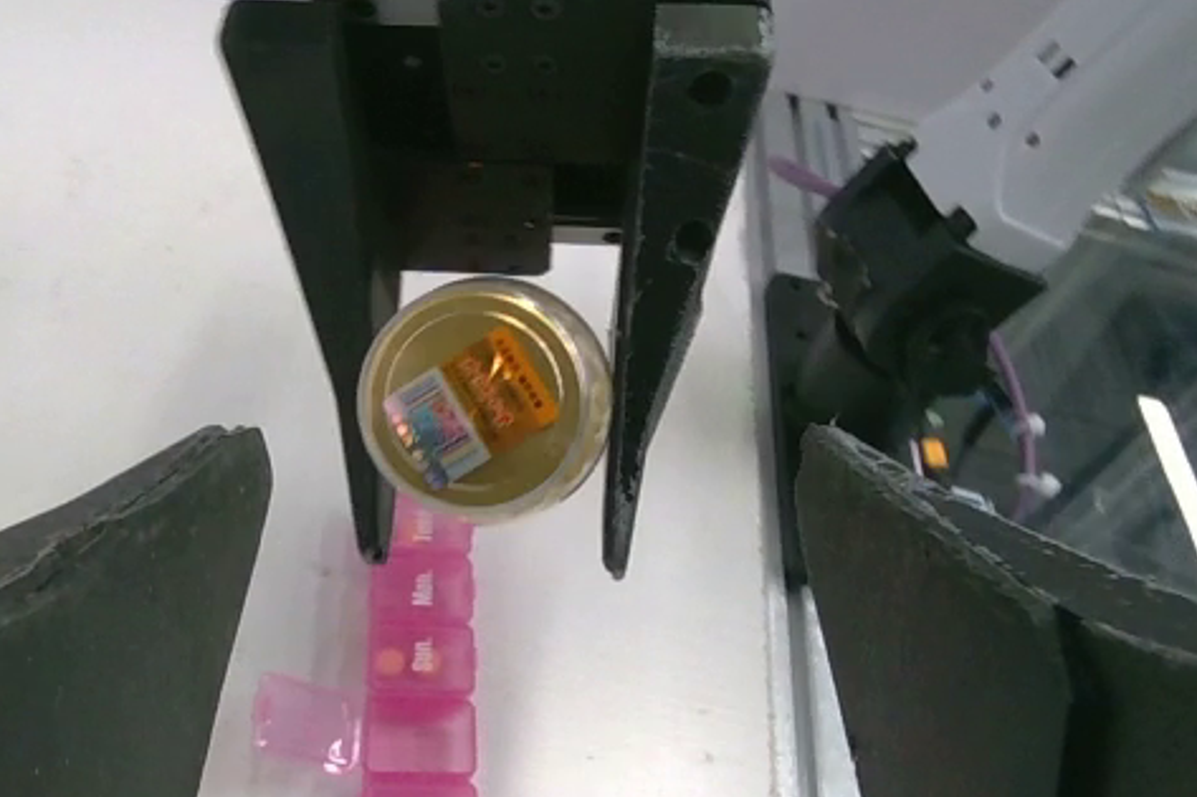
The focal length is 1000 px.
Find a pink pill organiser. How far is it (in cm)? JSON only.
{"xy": [408, 737], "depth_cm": 34.0}
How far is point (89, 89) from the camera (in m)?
0.572
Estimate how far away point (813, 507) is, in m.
0.142
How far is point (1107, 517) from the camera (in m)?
0.501
